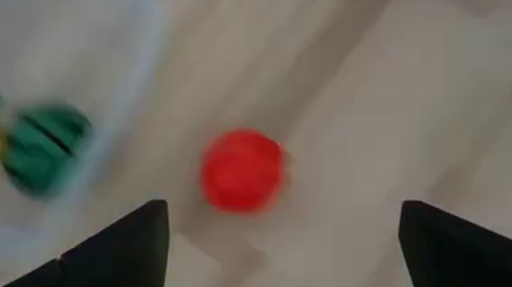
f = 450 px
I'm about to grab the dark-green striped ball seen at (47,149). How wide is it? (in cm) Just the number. 4.4
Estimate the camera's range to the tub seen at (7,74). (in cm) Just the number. 31.9
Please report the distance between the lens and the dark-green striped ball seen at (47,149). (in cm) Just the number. 27.2
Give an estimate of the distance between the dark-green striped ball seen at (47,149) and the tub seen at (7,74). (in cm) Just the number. 8.6
